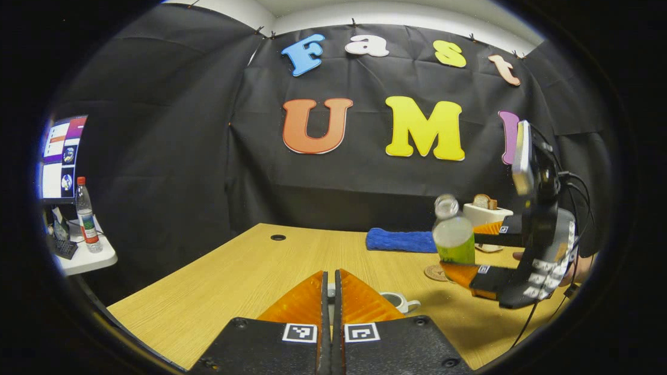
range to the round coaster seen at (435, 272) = 37.8 centimeters
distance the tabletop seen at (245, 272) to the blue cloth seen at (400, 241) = 48.2 centimeters
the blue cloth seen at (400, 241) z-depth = 59.3 centimeters
